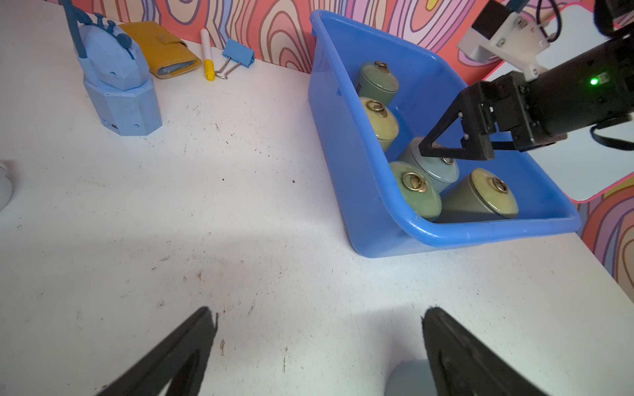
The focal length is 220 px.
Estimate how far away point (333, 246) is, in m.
0.282
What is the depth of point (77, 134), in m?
0.245
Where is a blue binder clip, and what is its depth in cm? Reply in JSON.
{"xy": [236, 52], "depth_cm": 41.8}
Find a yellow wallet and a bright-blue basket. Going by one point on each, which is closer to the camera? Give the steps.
Yellow wallet: pixel (170, 59), depth: about 33.4 cm
Bright-blue basket: pixel (386, 227), depth: about 21.4 cm
Compare the depths: 21.4 < 33.4
Answer: bright-blue basket
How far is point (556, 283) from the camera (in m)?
0.400
